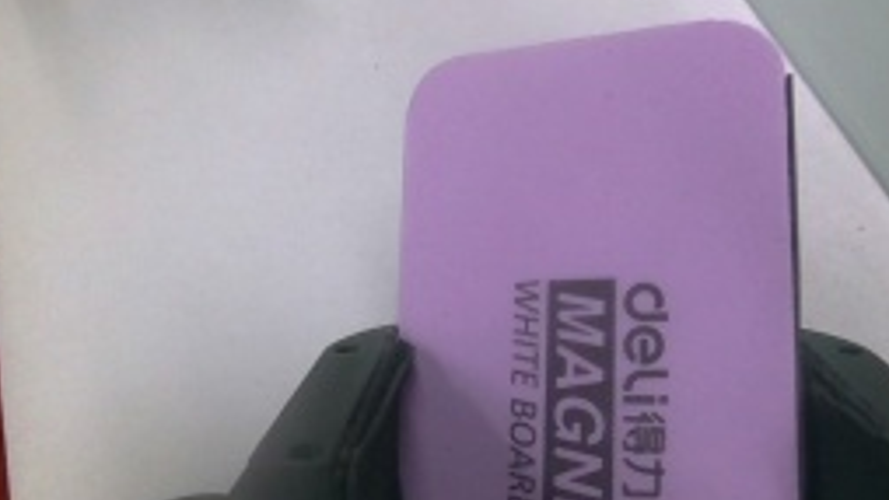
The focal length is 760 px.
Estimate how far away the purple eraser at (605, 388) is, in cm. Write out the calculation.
Physical size ~ 4.1 cm
Opposite edges: (411, 388), (796, 388)
Size in the image = 796 - 411 = 385 px
Distance = focal length * physical size / size in the image = 760 * 4.1 / 385 = 8.1 cm
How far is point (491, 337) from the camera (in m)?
0.084
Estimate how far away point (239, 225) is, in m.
0.182
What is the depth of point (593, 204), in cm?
8.4
